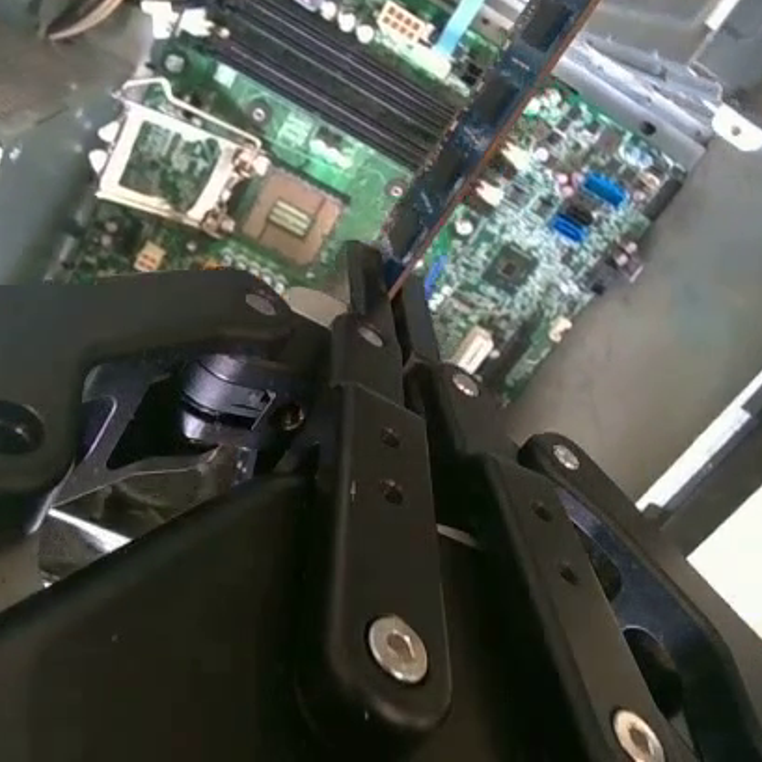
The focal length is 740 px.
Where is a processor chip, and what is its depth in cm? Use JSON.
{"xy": [295, 213], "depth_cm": 36.4}
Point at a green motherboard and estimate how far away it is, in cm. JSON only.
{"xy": [289, 114], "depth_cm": 34.4}
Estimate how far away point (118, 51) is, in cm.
33.8
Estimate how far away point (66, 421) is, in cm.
7.4
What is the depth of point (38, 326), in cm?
8.3
